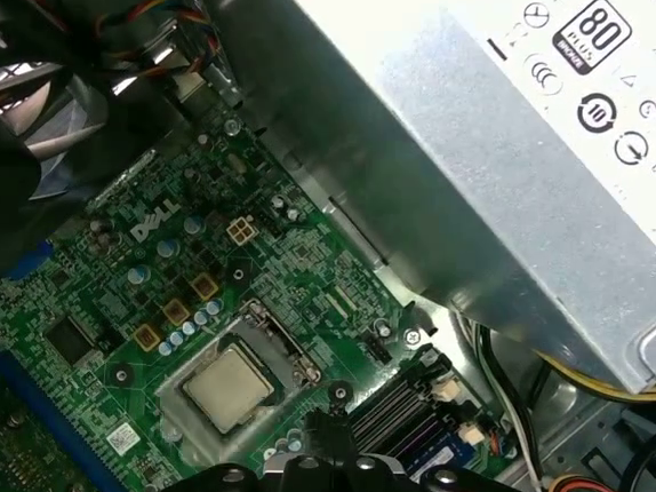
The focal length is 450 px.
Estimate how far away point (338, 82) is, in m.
0.09
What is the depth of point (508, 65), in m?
0.08
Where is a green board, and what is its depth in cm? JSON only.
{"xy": [298, 266], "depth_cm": 21.9}
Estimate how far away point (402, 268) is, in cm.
19.5
